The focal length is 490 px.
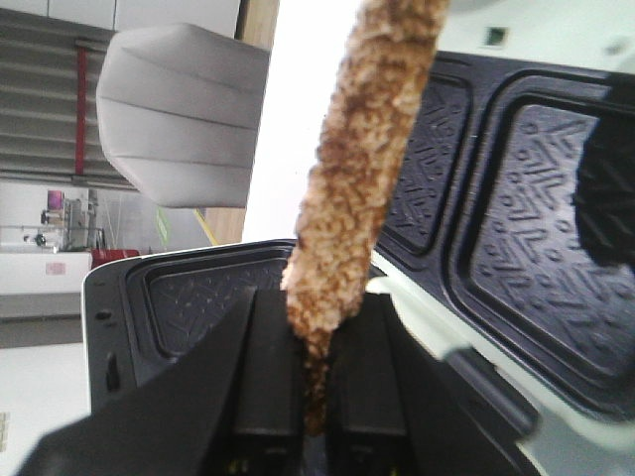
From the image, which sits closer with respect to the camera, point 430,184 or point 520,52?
point 520,52

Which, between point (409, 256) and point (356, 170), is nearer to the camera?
point (356, 170)

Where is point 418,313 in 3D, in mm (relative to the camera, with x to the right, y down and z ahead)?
(59, 58, 288)

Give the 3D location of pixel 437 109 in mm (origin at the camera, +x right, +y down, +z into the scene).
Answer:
(73, -66, 302)

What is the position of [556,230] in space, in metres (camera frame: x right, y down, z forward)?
(0.111, 0.007, 0.229)

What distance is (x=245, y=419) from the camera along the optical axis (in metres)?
0.075

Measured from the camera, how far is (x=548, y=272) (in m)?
0.231

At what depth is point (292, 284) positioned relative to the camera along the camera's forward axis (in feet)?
0.320

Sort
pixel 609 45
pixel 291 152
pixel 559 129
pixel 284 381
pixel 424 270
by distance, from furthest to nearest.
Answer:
pixel 291 152 → pixel 424 270 → pixel 559 129 → pixel 609 45 → pixel 284 381

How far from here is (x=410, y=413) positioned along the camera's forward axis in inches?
2.99

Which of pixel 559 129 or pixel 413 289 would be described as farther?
pixel 413 289

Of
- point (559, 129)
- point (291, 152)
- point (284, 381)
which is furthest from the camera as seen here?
point (291, 152)

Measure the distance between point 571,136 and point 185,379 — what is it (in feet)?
0.694

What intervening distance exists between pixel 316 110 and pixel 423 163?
0.903 ft

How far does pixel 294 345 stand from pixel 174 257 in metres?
0.269

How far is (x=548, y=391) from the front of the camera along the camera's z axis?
22.2 cm

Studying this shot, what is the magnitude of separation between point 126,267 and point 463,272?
0.706 feet

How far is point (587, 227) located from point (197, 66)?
3.902 ft

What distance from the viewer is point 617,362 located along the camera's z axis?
0.198 m

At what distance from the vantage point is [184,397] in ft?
0.238

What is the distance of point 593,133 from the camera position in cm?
21.6

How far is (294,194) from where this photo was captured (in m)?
0.600

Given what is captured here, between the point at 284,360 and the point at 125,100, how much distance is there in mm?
1339
